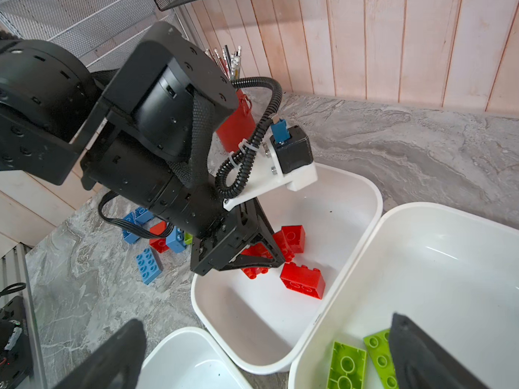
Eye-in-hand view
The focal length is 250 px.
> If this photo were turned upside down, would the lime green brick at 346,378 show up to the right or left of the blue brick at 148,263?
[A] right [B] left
B
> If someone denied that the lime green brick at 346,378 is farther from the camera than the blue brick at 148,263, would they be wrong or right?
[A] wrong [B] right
B
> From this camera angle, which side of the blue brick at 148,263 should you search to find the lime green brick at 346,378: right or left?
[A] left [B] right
B
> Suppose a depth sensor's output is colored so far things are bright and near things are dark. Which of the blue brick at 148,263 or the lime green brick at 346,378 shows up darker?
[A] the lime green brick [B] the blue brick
A
